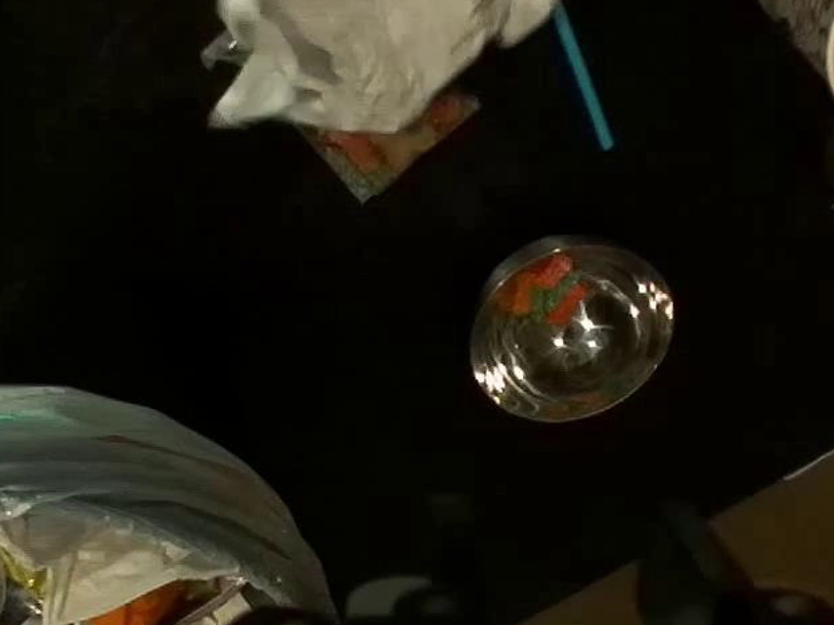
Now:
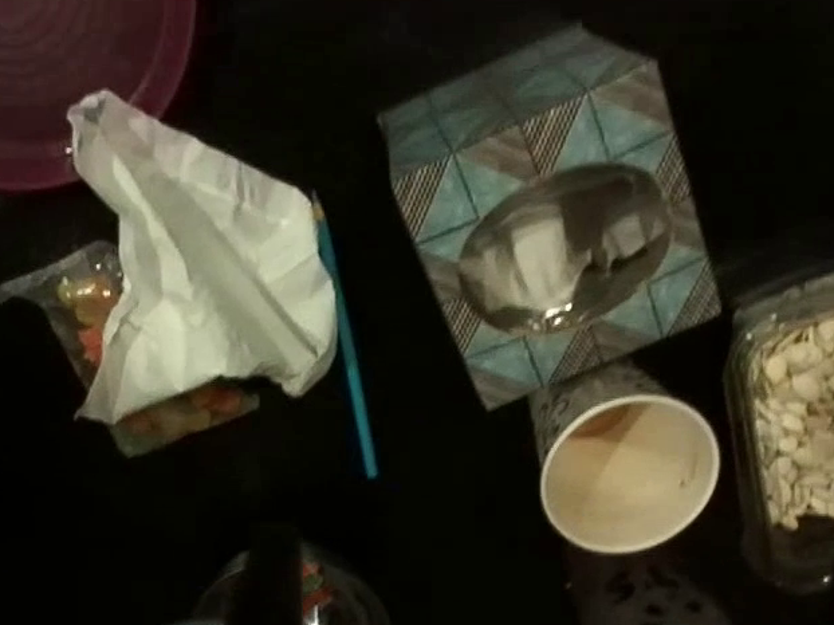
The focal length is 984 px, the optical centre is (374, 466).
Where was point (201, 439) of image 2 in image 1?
[427, 161]
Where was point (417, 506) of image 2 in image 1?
[660, 167]
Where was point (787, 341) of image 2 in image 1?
out of view
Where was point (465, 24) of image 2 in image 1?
out of view
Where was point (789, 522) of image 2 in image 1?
out of view
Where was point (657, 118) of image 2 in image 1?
out of view
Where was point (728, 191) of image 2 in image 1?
out of view
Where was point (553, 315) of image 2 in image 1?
out of view
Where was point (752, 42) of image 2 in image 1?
out of view
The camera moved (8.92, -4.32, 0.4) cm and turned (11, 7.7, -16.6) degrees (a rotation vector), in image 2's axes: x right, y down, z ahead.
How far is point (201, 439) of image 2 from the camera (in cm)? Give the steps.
In image 1: (427, 161)
Lens distortion: small
With the camera's turn undone = (427, 161) rotated by (-11, -7.7, 16.6) degrees = (351, 365)
Parallax in x = 351 − 201 = 150 px
Pixels from centre = 351 − 374 = -23 px
Depth = (focal length × move right − pixels from centre × move ahead) / parallax = (984 × 8.92 − (-23) × 0.4) / 150 = (8777.28 − (-9.2)) / 150 = 8786.48 / 150 = 58.6 cm
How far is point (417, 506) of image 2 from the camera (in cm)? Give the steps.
In image 1: (660, 167)
Lens distortion: small
With the camera's turn undone = (660, 167) rotated by (-11, -7.7, 16.6) degrees = (558, 437)
Parallax in x = 558 − 417 = 141 px
Pixels from centre = 558 − 374 = 184 px
Depth = (focal length × move right − pixels from centre × move ahead) / parallax = (984 × 8.92 − 184 × 0.4) / 141 = (8777.28 − 73.6) / 141 = 8703.68 / 141 = 61.7 cm
